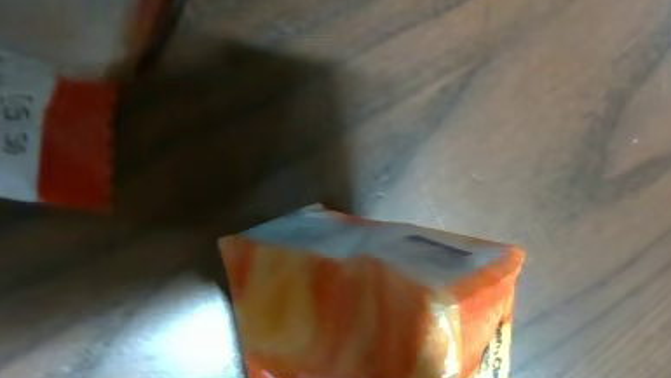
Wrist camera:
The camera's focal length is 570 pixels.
how much behind the surface at (419, 307) is the surface at (469, 192)
Round it. Depth difference is 2 in.
distance camera the surface at (633, 18)
Round it. Roughly 5 in.
How far from the camera would you say the surface at (112, 133) is? Round it. Around 4 in.
So how far away from us is the surface at (419, 141) in this picture? Round it. I'd say 5 in.
What's the depth to the surface at (422, 58)? Round it. The surface at (422, 58) sits about 5 in away.
Need depth of the surface at (297, 227) from the camera. Round it. Close to 4 in.
